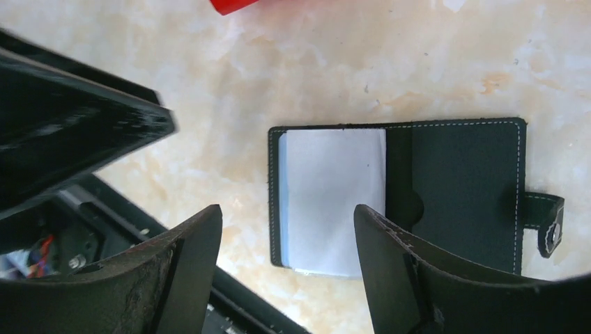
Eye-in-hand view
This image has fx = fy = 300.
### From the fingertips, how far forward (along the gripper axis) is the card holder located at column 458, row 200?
1.6 cm.

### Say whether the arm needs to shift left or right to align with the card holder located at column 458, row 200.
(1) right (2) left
(1) right

